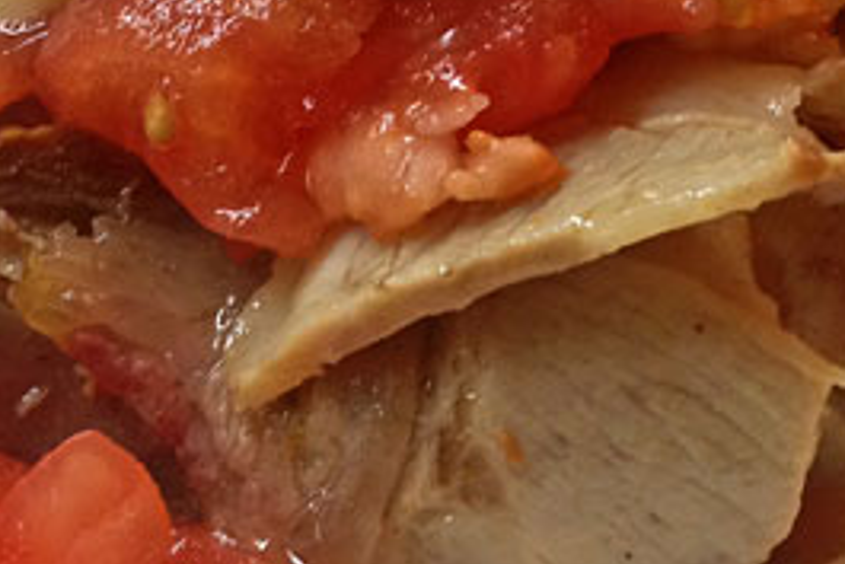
The distance from the camera to the sandwich at (435, 71) is 25 cm.
The distance from the camera to the sliced tomato at (11, 552) is 24 cm.
The distance from the camera to the chopped tomato piece at (518, 74) is 25 cm.
The distance from the camera to the sliced pork meat at (597, 211) is 24 cm.
The distance from the camera to the spot at pixel (224, 517) is 26 cm.
The distance from the camera to the spot at pixel (489, 501) is 25 cm.
The distance between the lens and the spot at pixel (674, 352) is 25 cm.
Going straight from the chopped tomato piece at (518, 74) to the sliced tomato at (11, 552) covers 6 cm.
